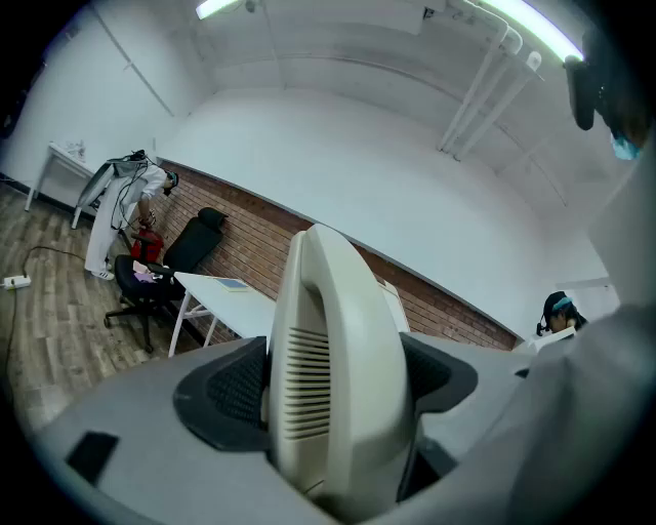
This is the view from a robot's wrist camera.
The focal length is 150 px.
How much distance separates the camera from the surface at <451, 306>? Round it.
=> 1.11 m
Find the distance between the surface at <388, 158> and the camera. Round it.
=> 1.18 m
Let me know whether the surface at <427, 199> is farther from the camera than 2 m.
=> no
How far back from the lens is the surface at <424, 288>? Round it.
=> 1.14 m
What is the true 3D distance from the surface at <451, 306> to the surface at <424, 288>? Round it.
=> 0.32 m
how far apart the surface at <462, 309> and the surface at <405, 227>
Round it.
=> 0.93 m
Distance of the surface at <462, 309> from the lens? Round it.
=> 1.11 m
